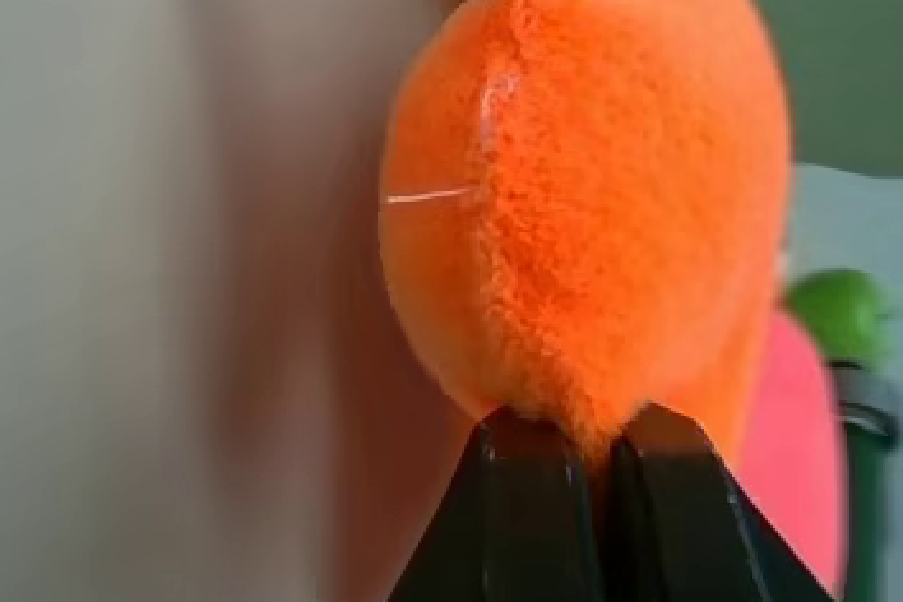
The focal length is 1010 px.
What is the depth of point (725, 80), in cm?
9.5
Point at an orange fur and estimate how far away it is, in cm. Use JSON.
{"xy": [582, 225], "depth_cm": 8.7}
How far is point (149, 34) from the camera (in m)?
0.113
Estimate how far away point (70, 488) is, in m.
0.102
